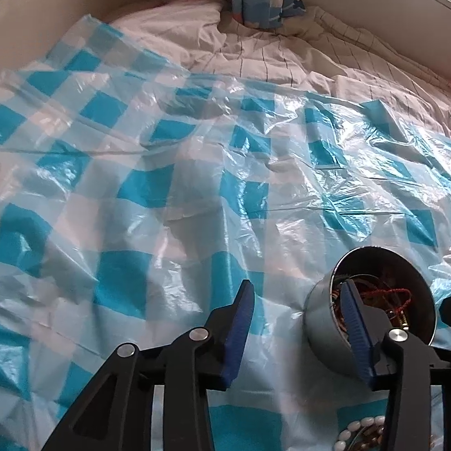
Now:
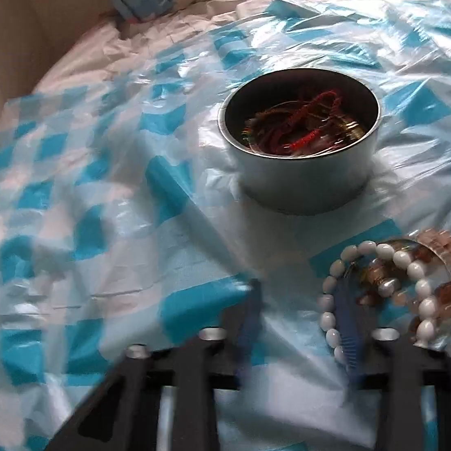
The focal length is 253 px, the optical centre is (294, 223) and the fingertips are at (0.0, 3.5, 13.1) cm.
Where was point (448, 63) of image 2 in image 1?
out of view
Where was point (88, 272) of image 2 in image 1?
[116, 326]
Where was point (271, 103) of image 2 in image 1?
[359, 270]
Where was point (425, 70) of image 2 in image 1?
out of view
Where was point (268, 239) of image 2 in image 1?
[313, 386]
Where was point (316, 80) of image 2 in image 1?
[398, 266]
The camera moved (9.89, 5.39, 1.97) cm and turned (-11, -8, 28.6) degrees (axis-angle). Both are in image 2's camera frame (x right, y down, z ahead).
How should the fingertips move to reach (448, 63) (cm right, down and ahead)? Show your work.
In image 1: out of view, so can't triangulate
Depth by eye ~ 18.8 cm
Right of the camera ~ 16.2 cm
Down from the camera ~ -16.9 cm
Offset = (right, down, depth) - fingertips = (16.2, -16.9, 18.8) - (0.0, 3.5, 13.1) = (16.2, -20.4, 5.7) cm
Between the fingers? no
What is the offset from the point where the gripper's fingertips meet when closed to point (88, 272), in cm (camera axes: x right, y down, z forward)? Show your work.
In image 1: (116, 326)
Lens distortion: too large to triangulate
Depth by eye ~ 14.5 cm
Right of the camera ~ -16.1 cm
Down from the camera ~ 3.8 cm
Offset = (right, down, depth) - fingertips = (-16.1, 3.8, 14.5) - (0.0, 3.5, 13.1) = (-16.1, 0.3, 1.4) cm
Between the fingers? no
